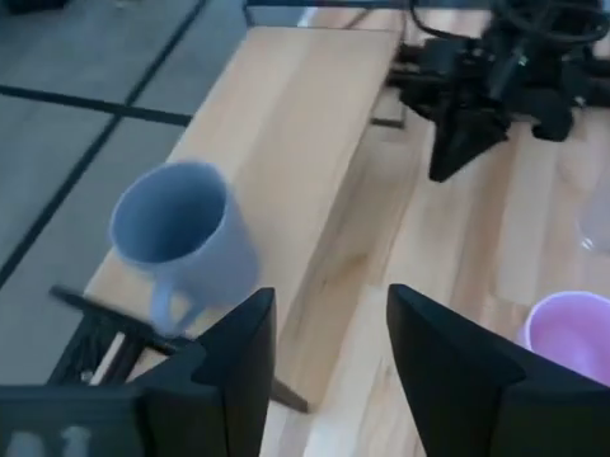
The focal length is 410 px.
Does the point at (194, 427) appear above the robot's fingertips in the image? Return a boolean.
False.
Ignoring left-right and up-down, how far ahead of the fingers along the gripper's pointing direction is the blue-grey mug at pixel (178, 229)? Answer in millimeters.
About 222mm.
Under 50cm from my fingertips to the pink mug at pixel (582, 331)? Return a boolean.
True
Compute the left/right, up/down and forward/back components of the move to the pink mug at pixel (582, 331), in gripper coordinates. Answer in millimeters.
253mm right, 155mm down, 221mm forward.
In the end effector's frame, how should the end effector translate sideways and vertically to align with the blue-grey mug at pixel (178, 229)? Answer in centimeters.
10.3cm left, 5.7cm down.
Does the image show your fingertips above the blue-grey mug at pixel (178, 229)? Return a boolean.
False.
